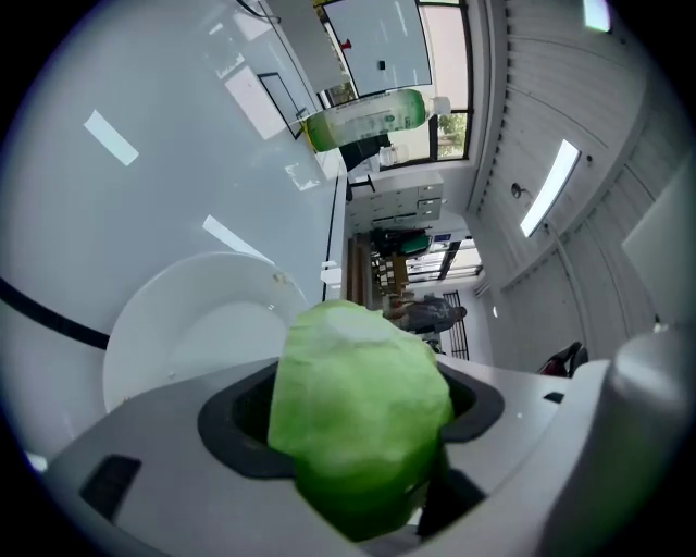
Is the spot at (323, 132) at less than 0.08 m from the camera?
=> No.
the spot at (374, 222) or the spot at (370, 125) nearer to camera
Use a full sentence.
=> Between the spot at (374, 222) and the spot at (370, 125), the one closer to the camera is the spot at (370, 125).
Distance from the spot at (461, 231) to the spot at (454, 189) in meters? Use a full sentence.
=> The distance of the spot at (454, 189) from the spot at (461, 231) is about 1.53 m.
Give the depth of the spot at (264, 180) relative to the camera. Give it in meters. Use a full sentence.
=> The picture puts the spot at (264, 180) at a depth of 0.13 m.
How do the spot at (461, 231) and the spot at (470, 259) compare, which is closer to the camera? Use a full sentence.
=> The spot at (461, 231) and the spot at (470, 259) differ in depth, and the closer of them is the spot at (461, 231).
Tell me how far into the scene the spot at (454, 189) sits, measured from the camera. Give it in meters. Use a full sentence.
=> From the lens, the spot at (454, 189) is about 2.73 m away.
